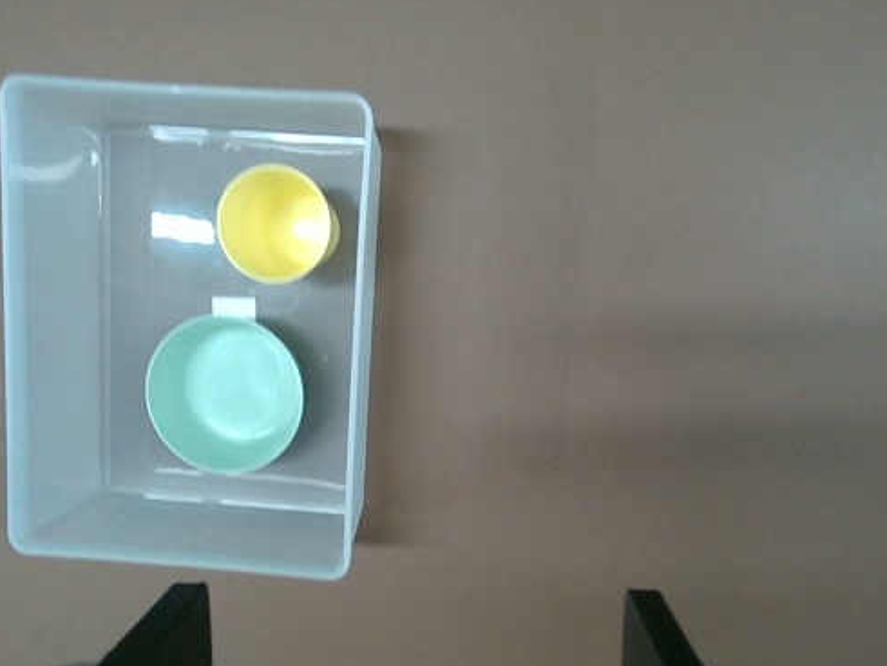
Taken left-right from the claw, the cup at (279,228) is located 5 inches left.
To point right at the cup at (279,228), the image-frame shift for the gripper is up.
The approach depth from the fingertips to the cup at (279,228) is about 15 inches.
